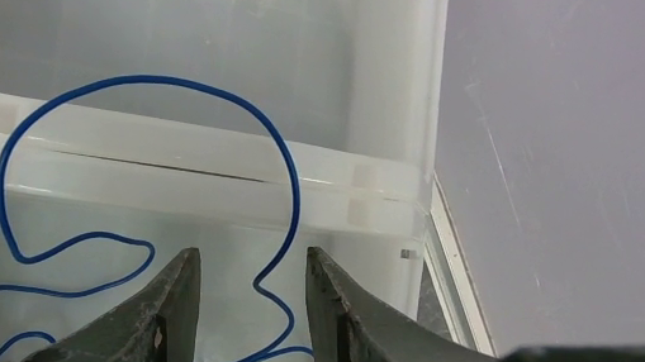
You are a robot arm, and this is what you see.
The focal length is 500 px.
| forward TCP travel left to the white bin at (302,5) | 120 millimetres |
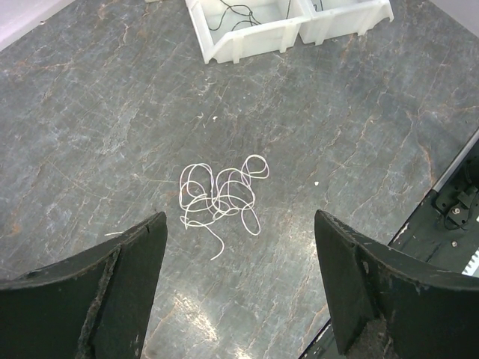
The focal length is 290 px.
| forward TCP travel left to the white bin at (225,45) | 390 millimetres |
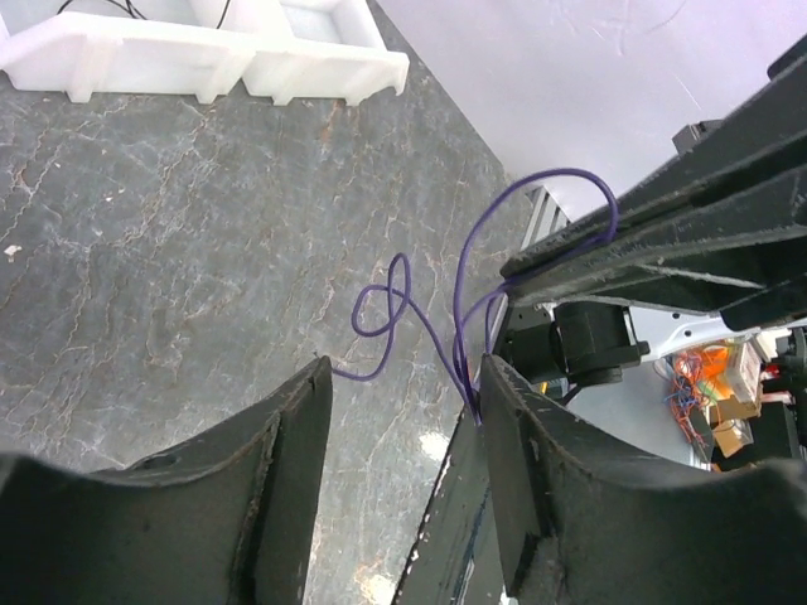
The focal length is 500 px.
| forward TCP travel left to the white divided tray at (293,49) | 302 millimetres |
